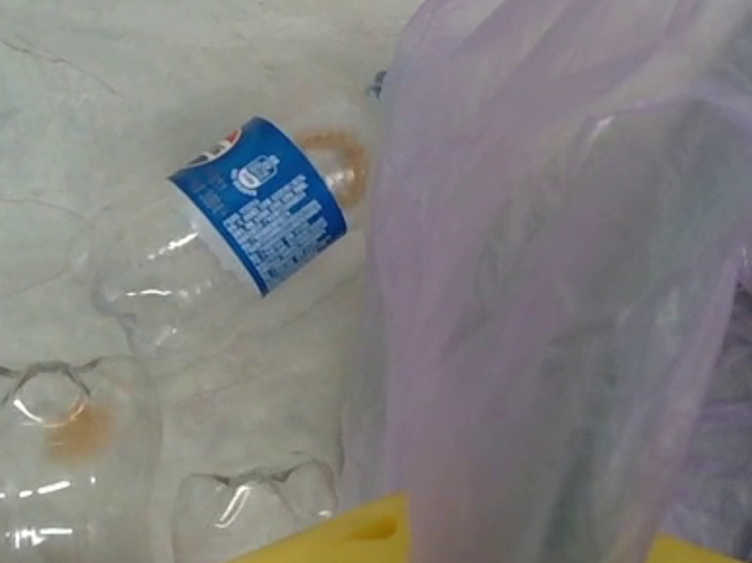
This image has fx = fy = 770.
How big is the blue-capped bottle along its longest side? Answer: 124 mm or so.
